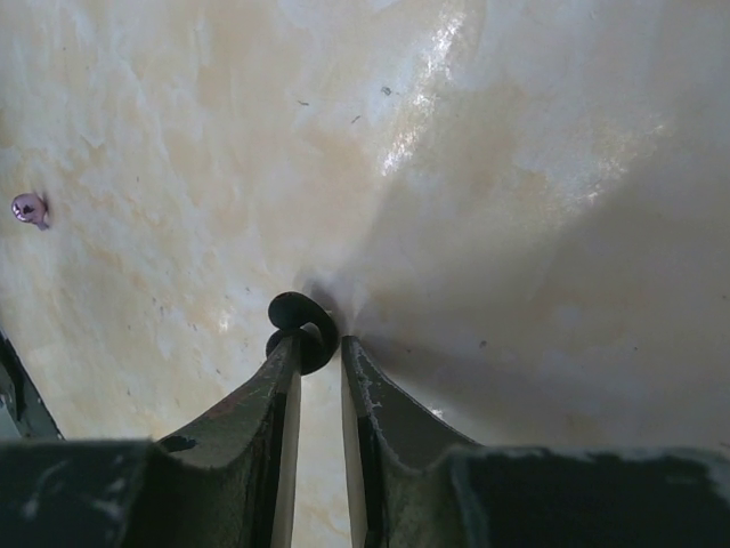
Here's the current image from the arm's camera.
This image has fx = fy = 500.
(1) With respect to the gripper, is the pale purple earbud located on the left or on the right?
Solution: left
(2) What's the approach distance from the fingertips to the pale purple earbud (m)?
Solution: 0.153
